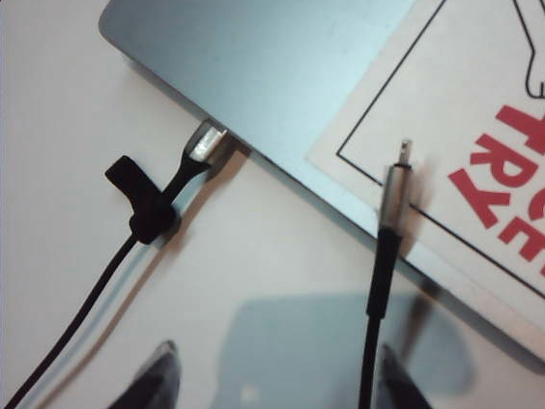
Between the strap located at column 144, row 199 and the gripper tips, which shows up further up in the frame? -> The strap located at column 144, row 199.
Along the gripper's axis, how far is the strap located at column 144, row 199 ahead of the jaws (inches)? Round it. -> 4 inches.
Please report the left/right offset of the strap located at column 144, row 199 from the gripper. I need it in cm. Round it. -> Left by 6 centimeters.
